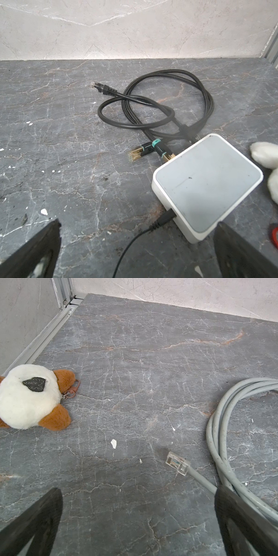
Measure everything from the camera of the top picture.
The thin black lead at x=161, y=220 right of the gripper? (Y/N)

Y

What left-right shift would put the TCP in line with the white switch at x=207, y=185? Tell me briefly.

About 72 mm to the right, I think.

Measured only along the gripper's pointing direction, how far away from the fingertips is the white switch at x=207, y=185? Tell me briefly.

Approx. 58 mm.

